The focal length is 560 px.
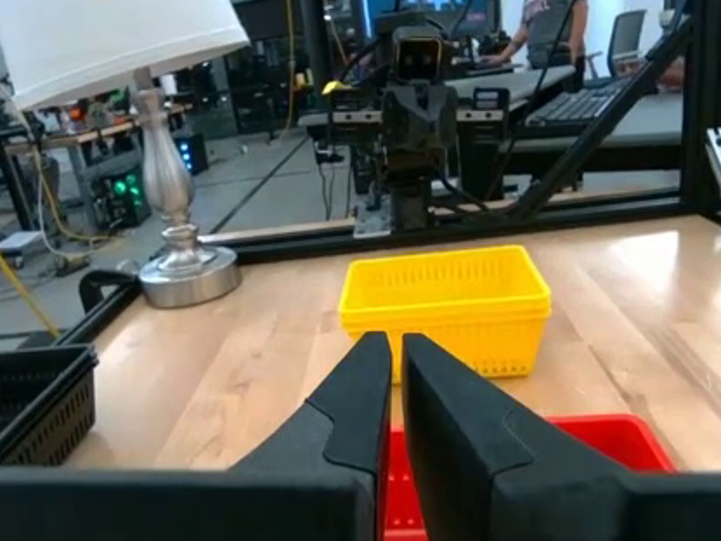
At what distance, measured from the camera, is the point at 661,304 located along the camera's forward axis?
512 mm

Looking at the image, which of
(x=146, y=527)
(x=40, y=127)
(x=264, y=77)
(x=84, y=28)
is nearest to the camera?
(x=146, y=527)

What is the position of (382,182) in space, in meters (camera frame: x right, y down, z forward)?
(0.028, -0.116, 0.750)

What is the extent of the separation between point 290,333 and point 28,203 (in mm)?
4673

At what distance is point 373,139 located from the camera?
0.580m

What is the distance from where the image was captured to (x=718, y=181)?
26.87 inches

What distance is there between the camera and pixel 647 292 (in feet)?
1.766

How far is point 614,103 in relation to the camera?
2.313 ft

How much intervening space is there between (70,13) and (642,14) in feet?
14.759

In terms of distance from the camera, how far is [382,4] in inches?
37.46

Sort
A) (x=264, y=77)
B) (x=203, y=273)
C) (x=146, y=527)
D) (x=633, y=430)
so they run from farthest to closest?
(x=264, y=77)
(x=203, y=273)
(x=633, y=430)
(x=146, y=527)

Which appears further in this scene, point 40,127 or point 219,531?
point 40,127

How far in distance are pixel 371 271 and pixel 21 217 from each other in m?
4.701

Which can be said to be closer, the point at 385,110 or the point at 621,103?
the point at 385,110

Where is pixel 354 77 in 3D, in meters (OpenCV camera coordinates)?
(-0.007, -0.213, 0.619)

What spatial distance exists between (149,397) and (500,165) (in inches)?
29.09

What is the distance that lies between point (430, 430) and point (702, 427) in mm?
346

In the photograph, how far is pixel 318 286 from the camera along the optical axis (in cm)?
66.6

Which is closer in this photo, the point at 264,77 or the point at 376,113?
the point at 376,113

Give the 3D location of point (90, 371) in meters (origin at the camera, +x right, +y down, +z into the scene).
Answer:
(-0.208, 0.078, 0.423)

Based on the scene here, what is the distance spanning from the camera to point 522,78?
1.136 metres

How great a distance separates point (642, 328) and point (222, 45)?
1.570ft

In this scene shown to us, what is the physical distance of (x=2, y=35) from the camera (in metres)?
0.523
